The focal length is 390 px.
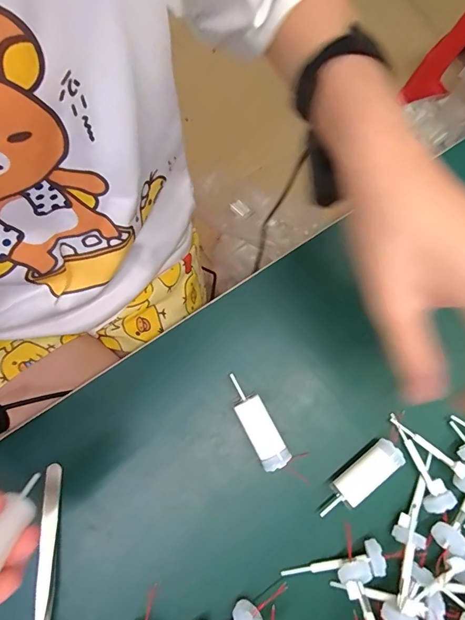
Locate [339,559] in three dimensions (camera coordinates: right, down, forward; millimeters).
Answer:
(72, 167, 264)

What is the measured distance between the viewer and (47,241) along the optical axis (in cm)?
36.4

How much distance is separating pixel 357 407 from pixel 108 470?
185 millimetres

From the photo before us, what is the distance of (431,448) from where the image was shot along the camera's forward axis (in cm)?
27.8

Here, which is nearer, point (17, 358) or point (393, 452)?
point (393, 452)

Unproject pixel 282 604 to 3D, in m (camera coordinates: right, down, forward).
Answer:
(0.033, 0.194, 0.259)

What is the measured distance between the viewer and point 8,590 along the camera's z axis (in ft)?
0.51

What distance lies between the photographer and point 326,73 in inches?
8.94

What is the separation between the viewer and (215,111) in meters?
0.84

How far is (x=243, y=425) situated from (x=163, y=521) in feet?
0.28

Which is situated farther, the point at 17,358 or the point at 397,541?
the point at 17,358

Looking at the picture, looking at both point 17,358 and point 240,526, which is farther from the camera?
point 17,358

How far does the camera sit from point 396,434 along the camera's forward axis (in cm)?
28.5

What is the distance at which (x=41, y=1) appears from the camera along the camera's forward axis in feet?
0.66

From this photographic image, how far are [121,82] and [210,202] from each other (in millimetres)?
660

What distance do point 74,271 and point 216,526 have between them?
0.858ft

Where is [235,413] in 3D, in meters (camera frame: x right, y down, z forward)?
(0.002, 0.074, 0.281)

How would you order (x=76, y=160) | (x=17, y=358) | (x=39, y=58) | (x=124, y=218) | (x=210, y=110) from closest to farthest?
(x=39, y=58)
(x=76, y=160)
(x=124, y=218)
(x=17, y=358)
(x=210, y=110)

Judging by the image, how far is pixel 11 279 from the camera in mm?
353

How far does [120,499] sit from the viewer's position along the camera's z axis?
272 mm

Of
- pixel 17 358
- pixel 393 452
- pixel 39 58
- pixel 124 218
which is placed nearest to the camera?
pixel 39 58

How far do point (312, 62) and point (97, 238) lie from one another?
0.24 metres

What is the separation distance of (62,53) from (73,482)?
0.886 ft
